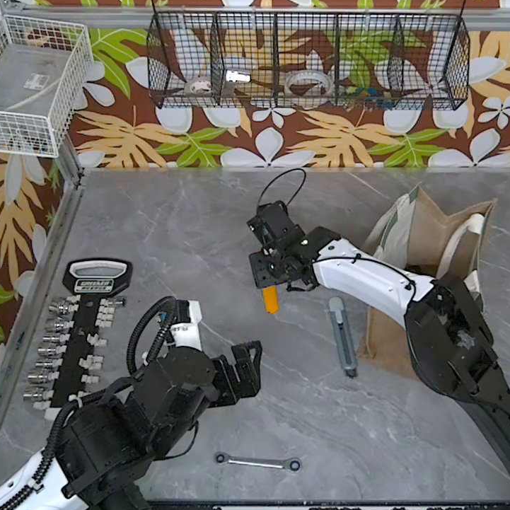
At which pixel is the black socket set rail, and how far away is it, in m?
(67, 351), 0.930 m
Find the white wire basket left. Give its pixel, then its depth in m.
(10, 83), 0.861 m
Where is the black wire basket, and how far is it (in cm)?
(348, 51), 98.2 cm
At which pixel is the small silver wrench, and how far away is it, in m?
(291, 464), 0.821 m
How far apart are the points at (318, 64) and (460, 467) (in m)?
0.76
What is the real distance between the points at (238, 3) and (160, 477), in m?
0.81
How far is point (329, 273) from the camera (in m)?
0.73
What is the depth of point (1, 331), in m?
0.97
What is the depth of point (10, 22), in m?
0.91
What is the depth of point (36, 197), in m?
1.10
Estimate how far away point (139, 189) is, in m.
1.20
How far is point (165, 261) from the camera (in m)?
1.07
